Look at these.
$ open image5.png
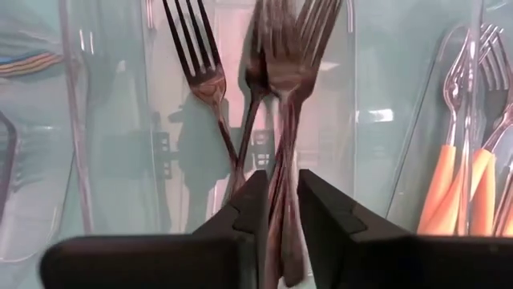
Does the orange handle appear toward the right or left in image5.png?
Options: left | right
right
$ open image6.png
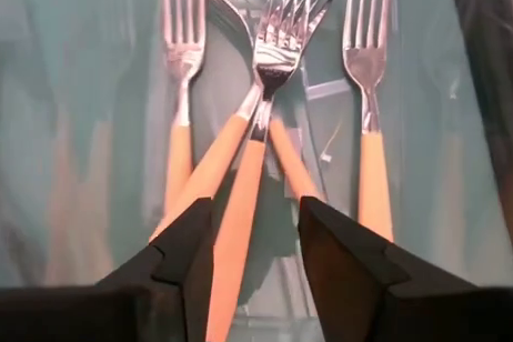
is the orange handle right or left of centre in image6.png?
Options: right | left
left
